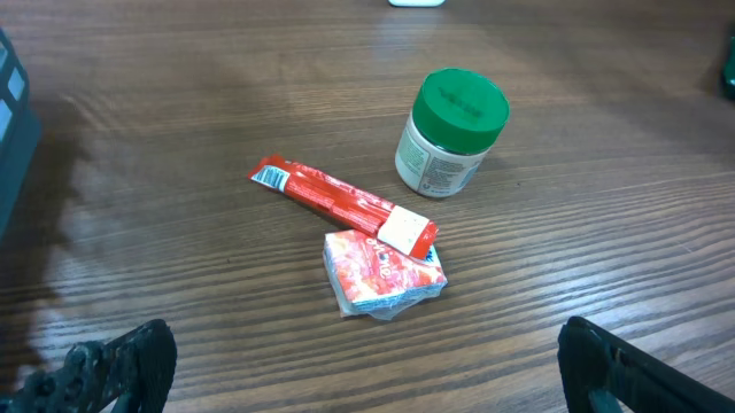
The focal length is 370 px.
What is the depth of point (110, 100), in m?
0.313
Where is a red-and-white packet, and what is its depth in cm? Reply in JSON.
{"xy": [386, 221], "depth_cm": 25.1}
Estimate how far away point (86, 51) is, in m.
0.339
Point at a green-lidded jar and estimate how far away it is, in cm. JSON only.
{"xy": [461, 113], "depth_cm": 25.5}
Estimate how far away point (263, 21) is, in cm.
40.9
